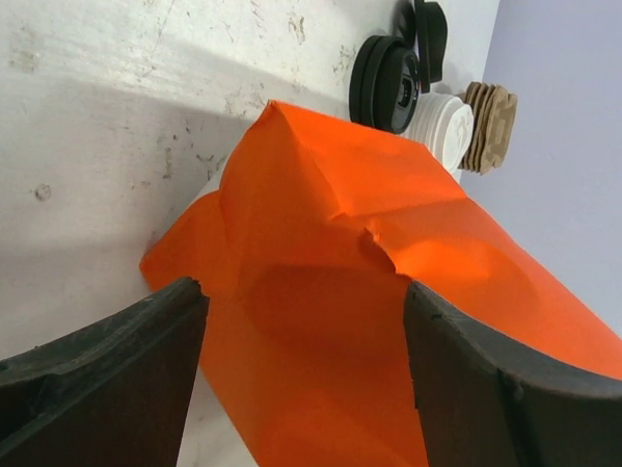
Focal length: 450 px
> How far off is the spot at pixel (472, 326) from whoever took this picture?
0.099 m from the camera.
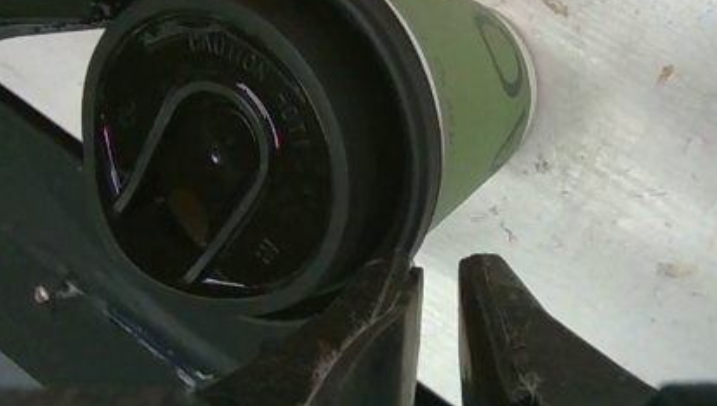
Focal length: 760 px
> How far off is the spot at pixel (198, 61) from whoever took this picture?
0.153 m from the camera.
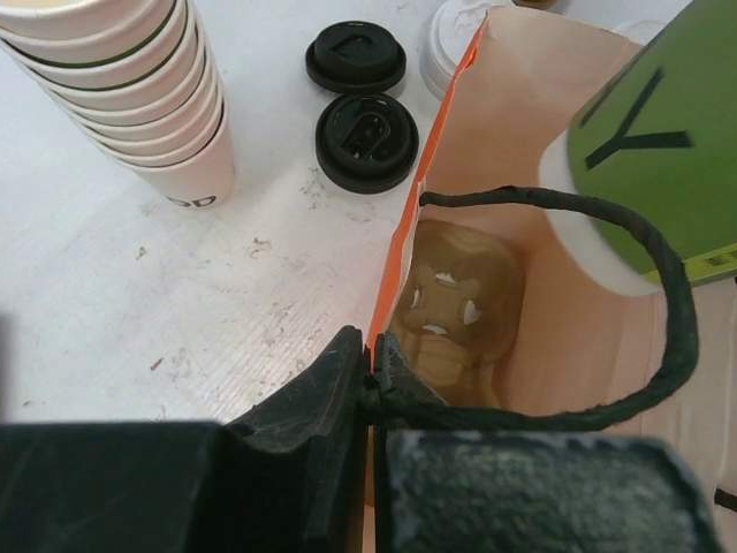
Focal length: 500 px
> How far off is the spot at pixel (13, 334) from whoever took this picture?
0.394 m from the camera.
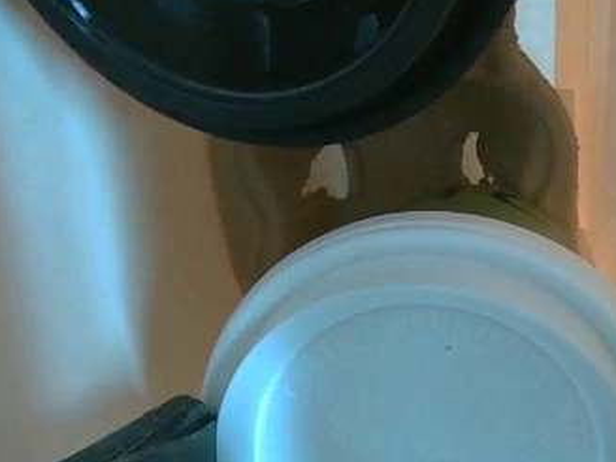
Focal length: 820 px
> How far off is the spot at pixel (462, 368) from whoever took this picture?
0.132 m from the camera.
